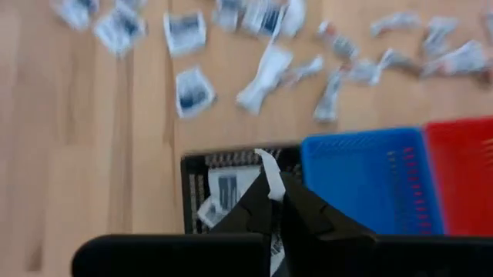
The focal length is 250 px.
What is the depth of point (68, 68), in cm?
29.5
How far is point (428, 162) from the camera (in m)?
0.22
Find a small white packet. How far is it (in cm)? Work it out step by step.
Pixel: (186, 29)
Endpoints: (166, 36), (206, 28)
Size in the image = √((206 - 166)² + (36 - 28)²) = 41 px
Real size ≈ 5.0 cm
Depth = focal length · real size / size in the image = 250 · 5.0 / 41 = 30.5 cm
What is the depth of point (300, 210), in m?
0.07
